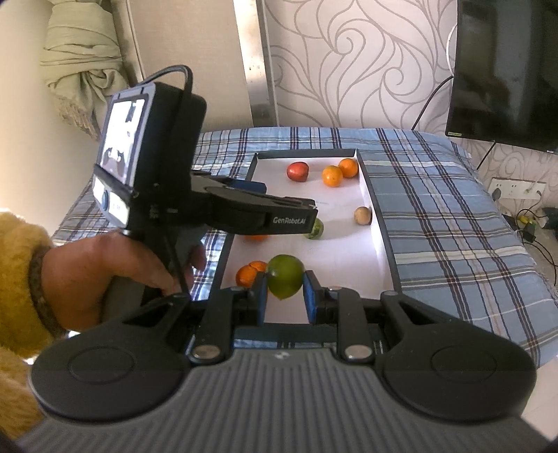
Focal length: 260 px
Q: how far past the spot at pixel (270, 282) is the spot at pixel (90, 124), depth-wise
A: Something like 35.2 cm.
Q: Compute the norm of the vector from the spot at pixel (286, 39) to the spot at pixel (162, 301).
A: approx 64.2 cm
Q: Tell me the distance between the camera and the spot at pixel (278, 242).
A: 32.3 cm.
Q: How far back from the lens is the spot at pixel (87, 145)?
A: Somewhere near 56.9 cm.
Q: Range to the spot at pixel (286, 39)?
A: 52.6 cm, roughly.
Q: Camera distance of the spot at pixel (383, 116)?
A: It's about 63.1 cm away.
